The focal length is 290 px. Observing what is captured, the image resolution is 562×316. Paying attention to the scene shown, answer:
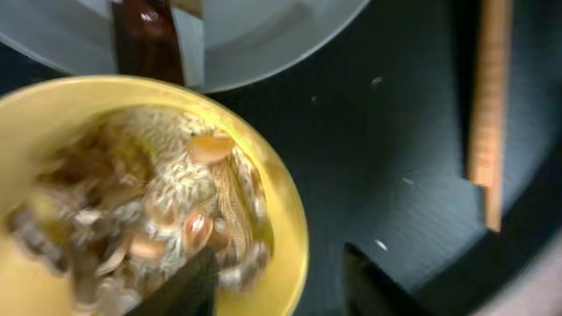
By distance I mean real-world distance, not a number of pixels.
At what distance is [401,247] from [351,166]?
0.200ft

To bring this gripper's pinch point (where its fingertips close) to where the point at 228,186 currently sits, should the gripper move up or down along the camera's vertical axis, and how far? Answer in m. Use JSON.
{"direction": "up", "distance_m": 0.021}

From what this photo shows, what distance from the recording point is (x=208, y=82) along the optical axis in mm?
117

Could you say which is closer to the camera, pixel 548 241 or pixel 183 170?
pixel 183 170

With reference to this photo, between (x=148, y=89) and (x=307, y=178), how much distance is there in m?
0.086

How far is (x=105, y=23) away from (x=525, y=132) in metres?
0.213

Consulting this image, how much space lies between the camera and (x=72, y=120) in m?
0.106

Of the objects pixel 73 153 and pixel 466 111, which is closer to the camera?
pixel 73 153

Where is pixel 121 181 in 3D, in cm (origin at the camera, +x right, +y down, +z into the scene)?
(-6.3, 0.9, 11.2)

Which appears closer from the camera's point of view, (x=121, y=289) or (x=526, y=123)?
(x=121, y=289)

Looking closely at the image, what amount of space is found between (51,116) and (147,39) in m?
0.043

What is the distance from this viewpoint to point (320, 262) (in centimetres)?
16.1

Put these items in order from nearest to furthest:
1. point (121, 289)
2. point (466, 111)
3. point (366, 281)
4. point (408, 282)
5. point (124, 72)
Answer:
point (366, 281), point (124, 72), point (121, 289), point (466, 111), point (408, 282)

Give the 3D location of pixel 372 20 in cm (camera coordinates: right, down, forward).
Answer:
(4.2, -6.3, 13.0)

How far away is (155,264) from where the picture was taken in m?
0.130

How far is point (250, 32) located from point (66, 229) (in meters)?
0.115

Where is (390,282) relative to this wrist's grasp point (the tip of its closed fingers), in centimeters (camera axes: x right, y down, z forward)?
(2.6, -0.5, -2.9)

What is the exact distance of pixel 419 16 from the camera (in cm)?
13.2

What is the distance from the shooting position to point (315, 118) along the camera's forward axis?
13.9 centimetres

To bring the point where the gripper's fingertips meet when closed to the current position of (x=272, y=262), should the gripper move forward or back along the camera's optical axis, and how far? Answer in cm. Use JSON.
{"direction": "forward", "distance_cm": 2.9}

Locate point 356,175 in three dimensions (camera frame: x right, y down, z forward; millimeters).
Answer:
(39, 9, 150)

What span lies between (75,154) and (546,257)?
0.239 m

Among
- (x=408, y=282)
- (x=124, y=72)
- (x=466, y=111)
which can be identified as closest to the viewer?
(x=124, y=72)

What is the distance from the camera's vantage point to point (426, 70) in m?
0.139

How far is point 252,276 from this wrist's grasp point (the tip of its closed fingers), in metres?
0.041

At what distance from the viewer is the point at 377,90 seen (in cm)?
13.9

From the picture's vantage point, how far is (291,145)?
0.141m
